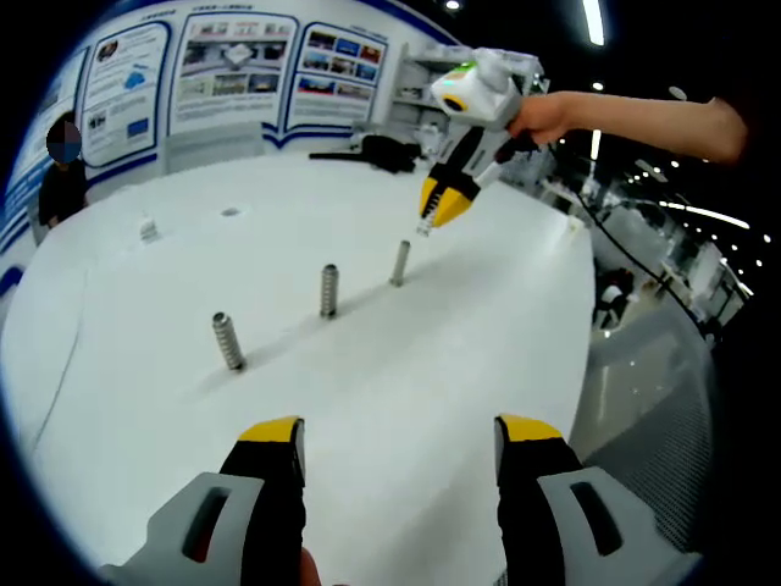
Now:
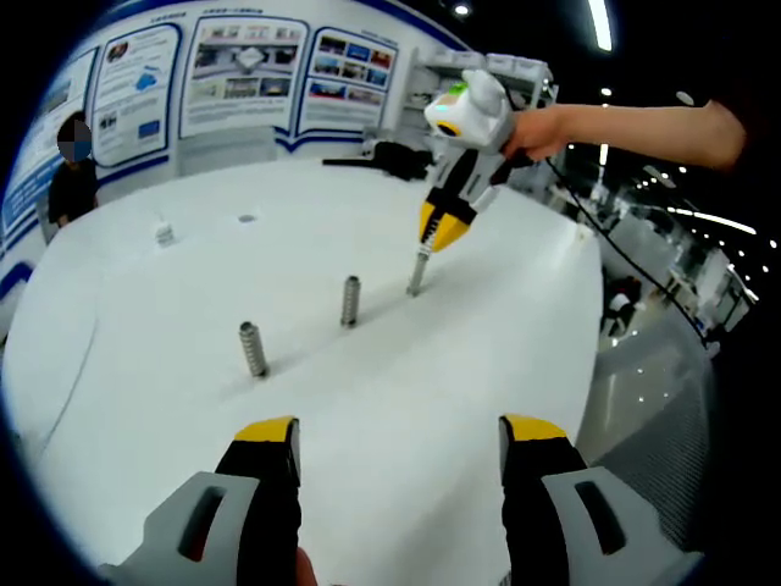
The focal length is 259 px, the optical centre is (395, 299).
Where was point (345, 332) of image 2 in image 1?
[326, 324]
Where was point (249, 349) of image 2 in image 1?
[223, 341]
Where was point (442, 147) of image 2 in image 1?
[431, 140]
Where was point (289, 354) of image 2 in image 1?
[267, 346]
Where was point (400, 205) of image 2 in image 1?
[387, 198]
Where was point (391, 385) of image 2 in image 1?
[373, 379]
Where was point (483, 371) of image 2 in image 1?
[472, 364]
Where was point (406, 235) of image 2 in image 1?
[393, 226]
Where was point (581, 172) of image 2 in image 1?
[572, 166]
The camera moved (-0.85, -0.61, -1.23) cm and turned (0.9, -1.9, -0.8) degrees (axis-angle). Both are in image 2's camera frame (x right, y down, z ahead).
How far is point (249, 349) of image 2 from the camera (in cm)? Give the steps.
In image 1: (223, 341)
Lens distortion: too large to triangulate
Estimated depth ≈ 17.0 cm
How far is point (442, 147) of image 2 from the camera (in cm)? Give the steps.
In image 1: (431, 140)
Lens distortion: too large to triangulate
Estimated depth ≈ 222.3 cm
